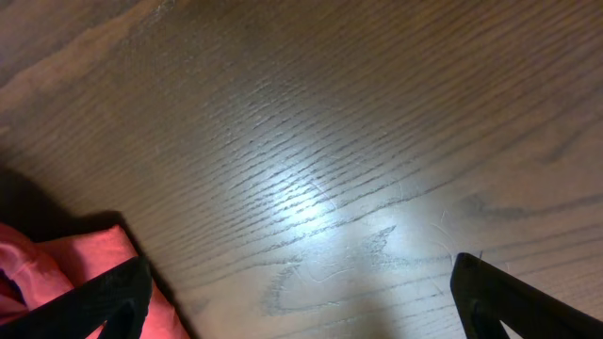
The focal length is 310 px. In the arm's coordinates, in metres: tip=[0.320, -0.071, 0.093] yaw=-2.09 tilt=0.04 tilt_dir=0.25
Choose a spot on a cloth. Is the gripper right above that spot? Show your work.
Cloth: pixel (49, 267)
Where the gripper would land: (304, 158)
Offset right in the picture ≈ -0.168 m
Offset up in the picture ≈ -0.071 m
Picture right, in the arm's axes = (cos(yaw), sin(yaw)) = (cos(-2.09), sin(-2.09)) = (-0.496, -0.868)
Picture up, in the arm's axes = (-sin(yaw), cos(yaw)) = (0.868, -0.496)
Move = offset right · picture right + offset up · picture up = -0.168 · (-0.496, -0.868) + (-0.071) · (0.868, -0.496) = (0.022, 0.181) m
New position = tip + move = (0.320, -0.071) + (0.022, 0.181) = (0.342, 0.110) m
Distance to move = √(0.022² + 0.181²) = 0.182 m
Lined up (within 0.02 m)? 0.182 ≥ 0.02, so no
